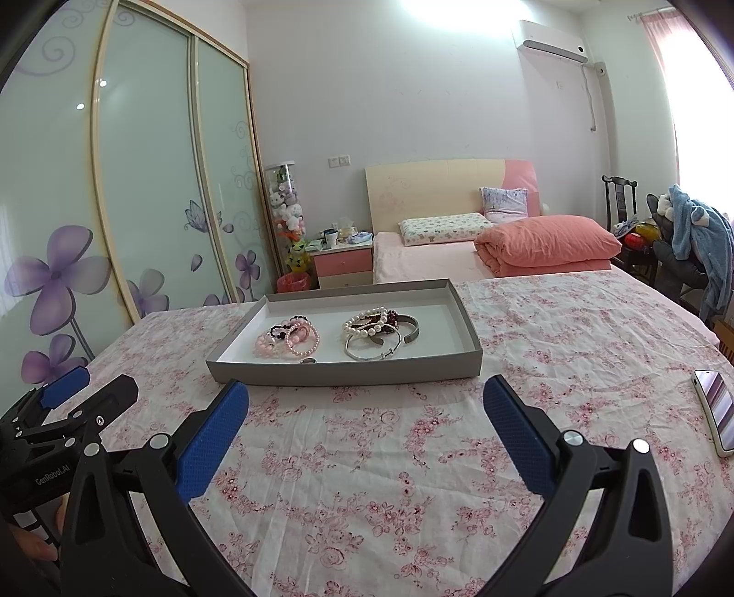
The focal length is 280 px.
Operator: quick check: the spot at (279, 534) or the spot at (591, 357) closer to cam?
Robot: the spot at (279, 534)
Operator: How far is the spot at (259, 218) from where the picture was taken?
Robot: ~84.7 in
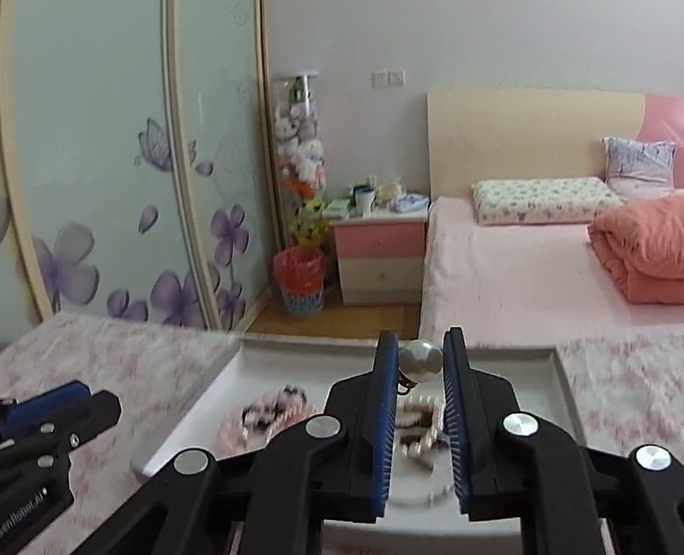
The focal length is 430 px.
Operator: quick check: the spot at (257, 45) or the spot at (479, 350) closer to cam?
Robot: the spot at (479, 350)
Operator: How far is the spot at (322, 127) from where the picture was taken?
Robot: ~88.3 in
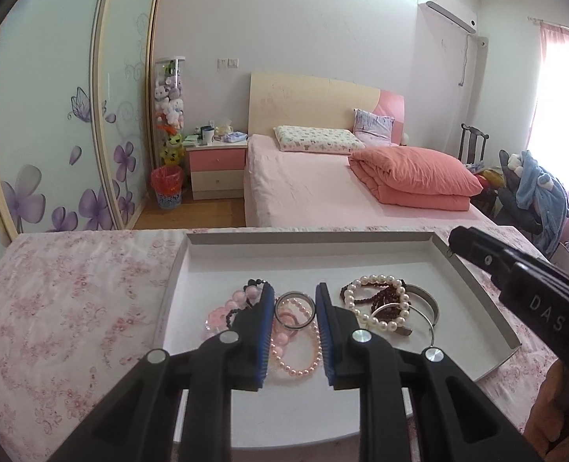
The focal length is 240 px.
Operator: quick check: the spot at (344, 99) or the spot at (117, 92) closer to cam?
Robot: the spot at (117, 92)
Operator: How far is the spot at (349, 274) from where the picture was taken?
Robot: ~10.3 in
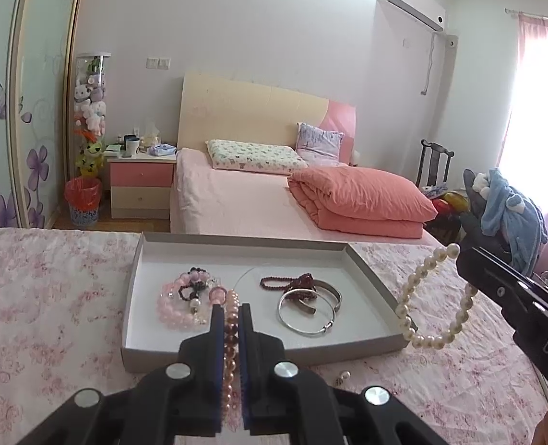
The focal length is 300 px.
Operator: quick check: the spot at (92, 180) or the spot at (231, 120) closer to cam?
Robot: the spot at (92, 180)
Operator: How far is the spot at (244, 216) from where the picture was taken?
Robot: ~51.0 in
